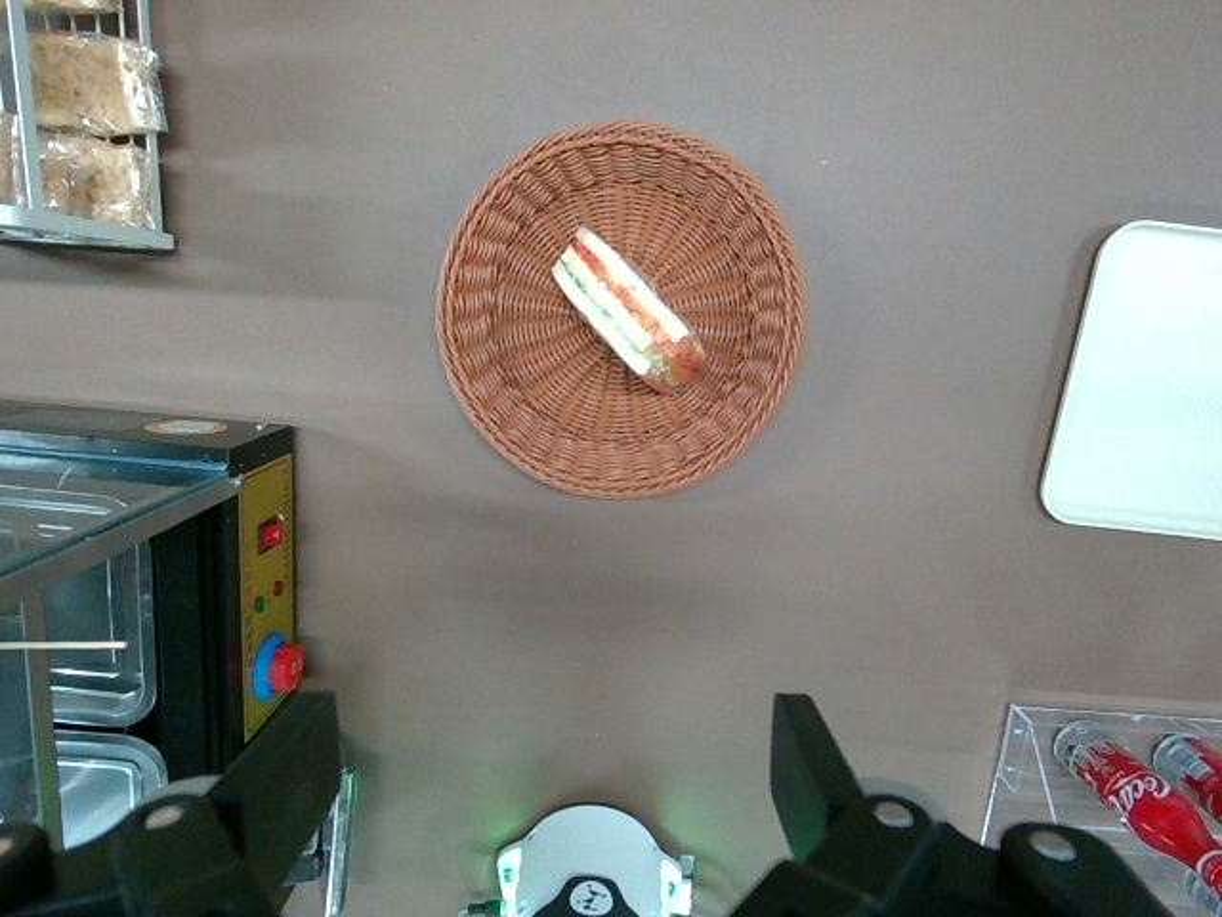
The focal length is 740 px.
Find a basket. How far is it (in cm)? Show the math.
Pixel: (514, 363)
Endpoints: (488, 443), (753, 178)
Span in the image = sqrt((753 - 488)^2 + (443 - 178)^2) = 375 px
Actual span ≈ 29.4 cm
Depth = focal length * actual span / span in the image = 740 * 29.4 / 375 = 58.0 cm
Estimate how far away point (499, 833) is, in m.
0.754
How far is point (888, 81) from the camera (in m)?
0.600
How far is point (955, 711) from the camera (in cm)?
72.0
